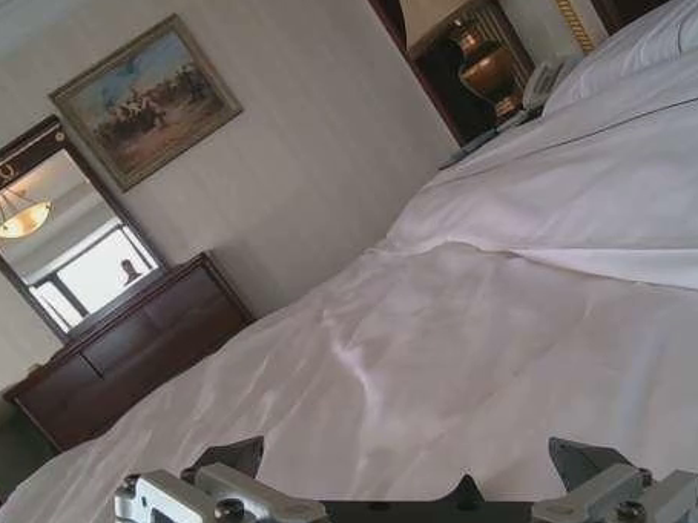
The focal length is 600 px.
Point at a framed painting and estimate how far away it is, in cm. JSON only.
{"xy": [146, 103], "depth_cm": 317.4}
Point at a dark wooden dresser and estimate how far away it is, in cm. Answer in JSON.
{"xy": [180, 318], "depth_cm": 289.7}
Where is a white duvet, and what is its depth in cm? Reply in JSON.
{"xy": [643, 276], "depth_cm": 44.4}
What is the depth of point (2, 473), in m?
2.66
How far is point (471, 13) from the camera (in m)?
2.19
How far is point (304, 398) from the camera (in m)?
0.72
